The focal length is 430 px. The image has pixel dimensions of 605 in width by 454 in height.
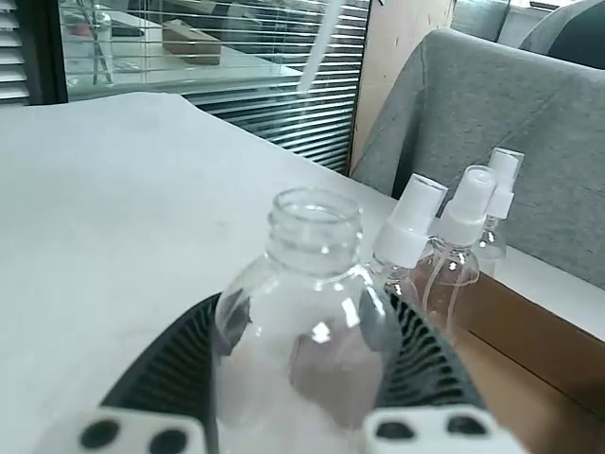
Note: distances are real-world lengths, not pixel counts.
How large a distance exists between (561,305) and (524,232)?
10.0cm

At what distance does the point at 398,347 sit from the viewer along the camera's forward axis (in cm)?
10.4

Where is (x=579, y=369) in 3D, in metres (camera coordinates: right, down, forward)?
(0.194, 0.102, 0.308)

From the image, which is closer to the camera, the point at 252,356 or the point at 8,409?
the point at 252,356

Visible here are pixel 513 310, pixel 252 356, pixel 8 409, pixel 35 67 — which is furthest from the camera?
pixel 35 67

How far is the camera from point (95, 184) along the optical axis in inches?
18.21

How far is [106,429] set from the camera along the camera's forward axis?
0.231 ft

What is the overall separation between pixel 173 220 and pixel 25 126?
10.59 inches

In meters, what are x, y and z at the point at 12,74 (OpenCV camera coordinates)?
(-0.460, -0.236, 0.654)

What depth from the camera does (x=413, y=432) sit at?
0.237 feet

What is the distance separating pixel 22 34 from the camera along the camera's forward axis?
64.3cm

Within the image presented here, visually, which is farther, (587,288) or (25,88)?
(25,88)

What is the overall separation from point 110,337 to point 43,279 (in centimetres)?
8.5

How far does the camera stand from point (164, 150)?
56.5 centimetres

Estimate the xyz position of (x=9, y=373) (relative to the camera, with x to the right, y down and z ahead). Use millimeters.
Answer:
(-186, 90, 262)

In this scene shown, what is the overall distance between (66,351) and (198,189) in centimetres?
25.0

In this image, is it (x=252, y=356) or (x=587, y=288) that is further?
(x=587, y=288)

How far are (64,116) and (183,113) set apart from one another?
0.17m

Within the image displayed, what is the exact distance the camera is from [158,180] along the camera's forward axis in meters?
0.50

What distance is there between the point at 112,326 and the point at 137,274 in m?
0.06

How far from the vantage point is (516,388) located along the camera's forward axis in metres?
0.32

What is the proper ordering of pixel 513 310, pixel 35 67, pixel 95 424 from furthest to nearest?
pixel 35 67, pixel 513 310, pixel 95 424

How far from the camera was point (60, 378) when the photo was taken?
0.27 meters
